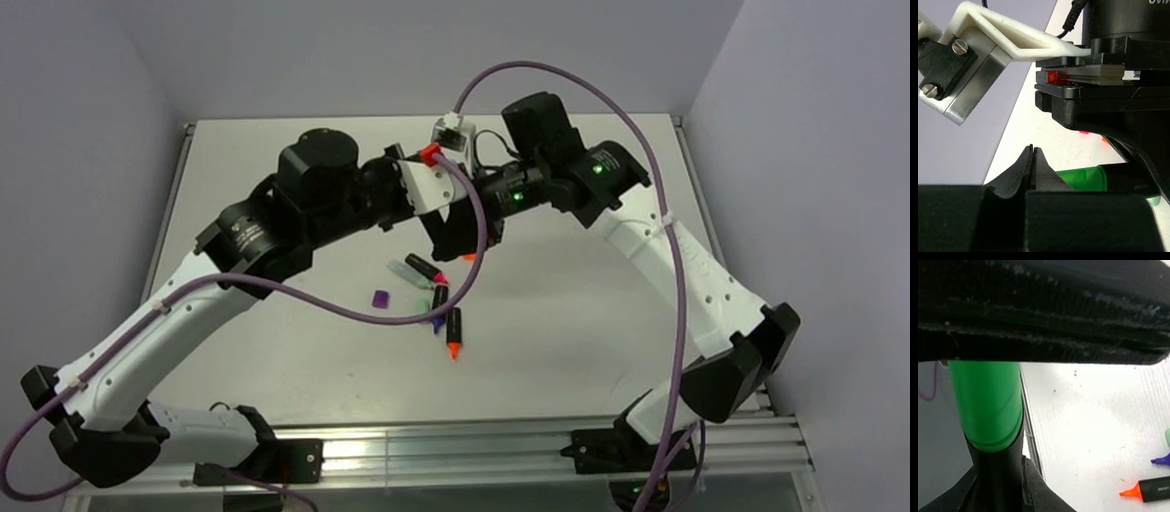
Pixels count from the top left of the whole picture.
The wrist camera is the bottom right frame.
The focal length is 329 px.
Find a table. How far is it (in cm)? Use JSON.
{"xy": [1111, 393], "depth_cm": 44.8}
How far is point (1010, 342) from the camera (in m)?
0.048
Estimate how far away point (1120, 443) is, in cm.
43.4
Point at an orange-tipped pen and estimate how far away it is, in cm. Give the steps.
Pixel: (1167, 489)
Opposite edges: (1162, 477), (1165, 498)
Apparent size = √((1165 − 1162)² + (498 − 477)²) = 21 px
Actual size ≈ 2.5 cm
Distance from the camera = focal length × actual size ÷ apparent size = 329 × 2.5 ÷ 21 = 39.2 cm
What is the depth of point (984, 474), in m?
0.100
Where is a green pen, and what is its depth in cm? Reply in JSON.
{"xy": [985, 401], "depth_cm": 7.3}
